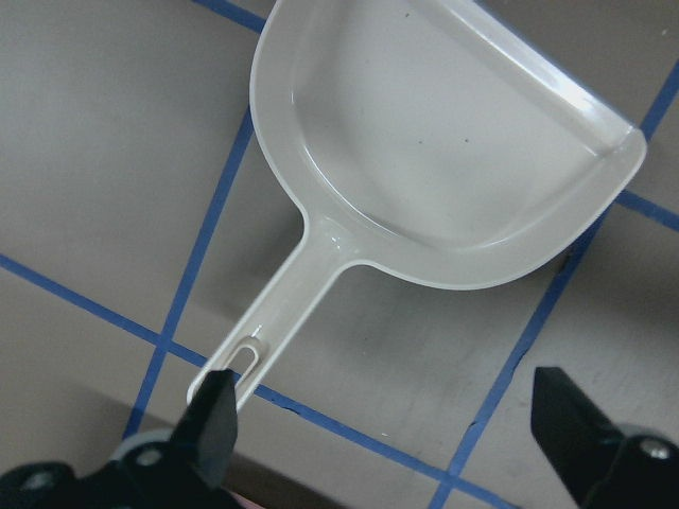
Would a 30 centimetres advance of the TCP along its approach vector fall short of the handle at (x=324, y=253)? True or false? False
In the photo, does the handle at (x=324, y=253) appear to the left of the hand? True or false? True
